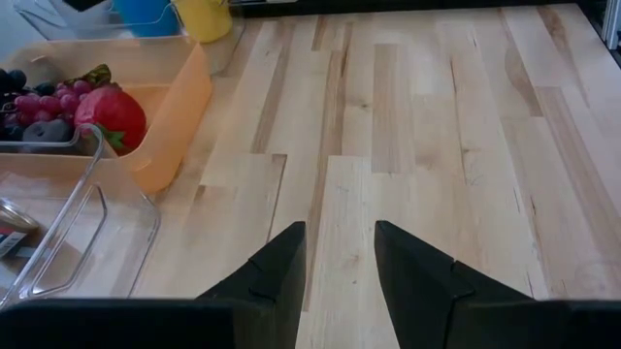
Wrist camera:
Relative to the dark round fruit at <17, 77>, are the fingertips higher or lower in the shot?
Lower
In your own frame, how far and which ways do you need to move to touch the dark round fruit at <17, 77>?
Left: 350 millimetres, up: 42 millimetres, forward: 277 millimetres
